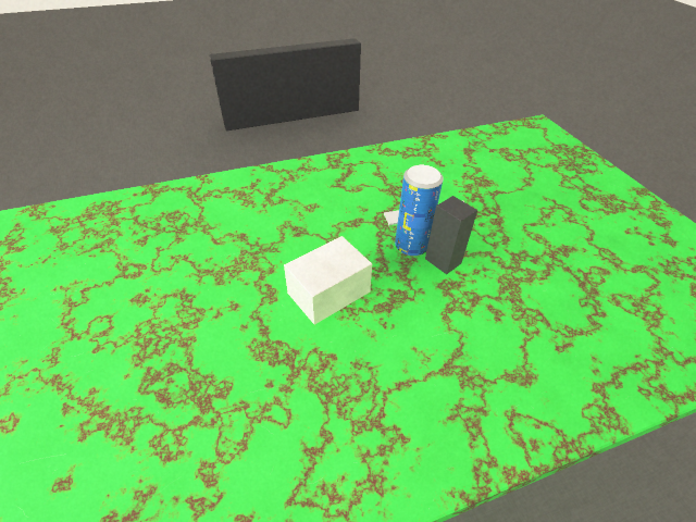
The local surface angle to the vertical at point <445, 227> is 0 deg.
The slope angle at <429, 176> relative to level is 0 deg.
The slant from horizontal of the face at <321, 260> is 0 deg.
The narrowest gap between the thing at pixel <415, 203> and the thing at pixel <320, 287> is 8.6 centimeters.
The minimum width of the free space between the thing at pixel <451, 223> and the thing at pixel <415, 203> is 0.7 centimeters.
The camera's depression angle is 46 deg.
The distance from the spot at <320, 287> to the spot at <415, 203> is 17.5 centimeters.
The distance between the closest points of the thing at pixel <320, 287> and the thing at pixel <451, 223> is 10.9 centimeters.
